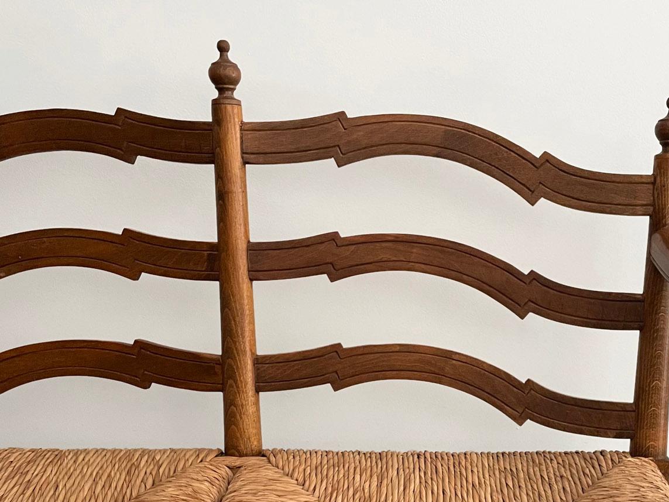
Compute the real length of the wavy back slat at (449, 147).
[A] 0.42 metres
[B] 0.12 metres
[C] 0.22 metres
[A]

